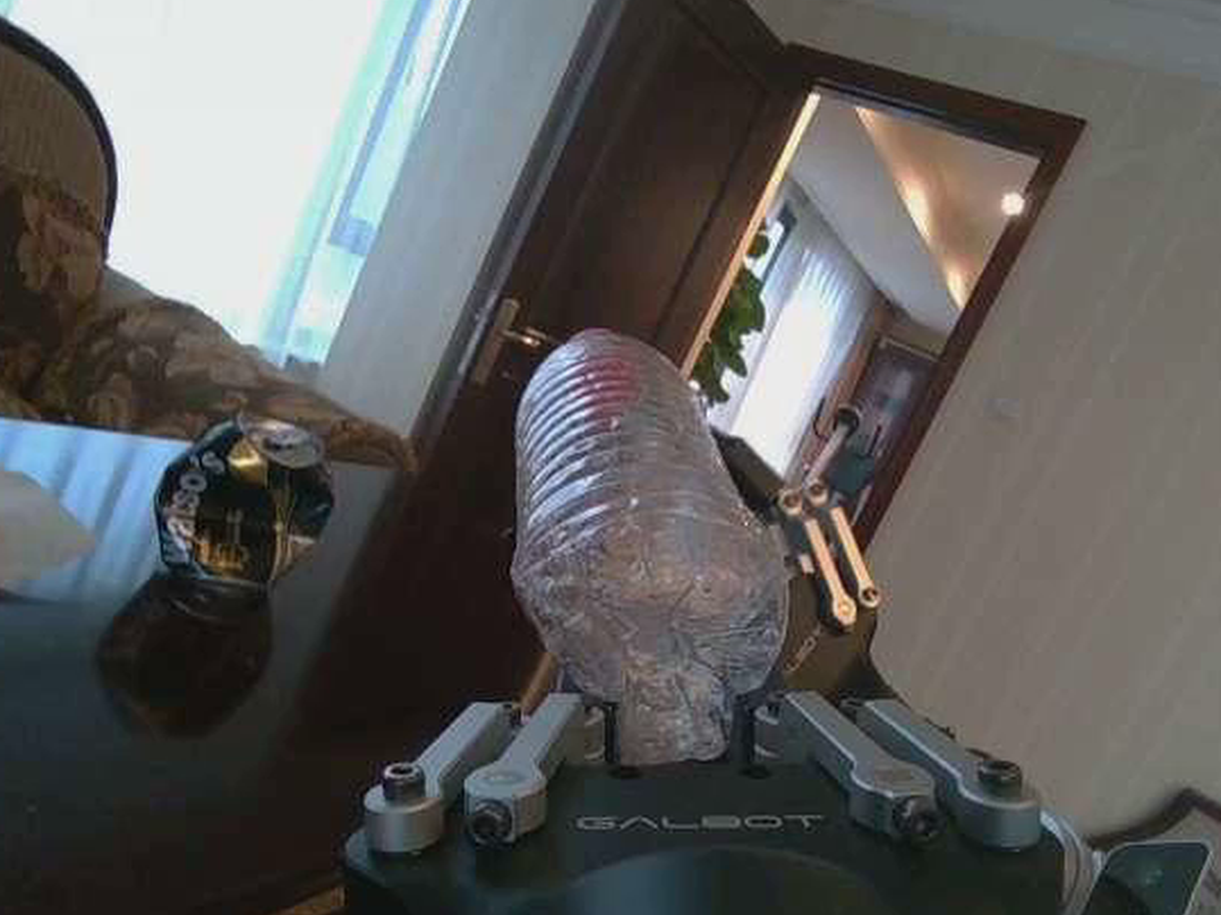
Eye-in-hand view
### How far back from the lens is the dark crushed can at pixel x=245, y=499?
0.519 m.

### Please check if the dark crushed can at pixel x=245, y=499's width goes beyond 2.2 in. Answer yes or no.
Yes.

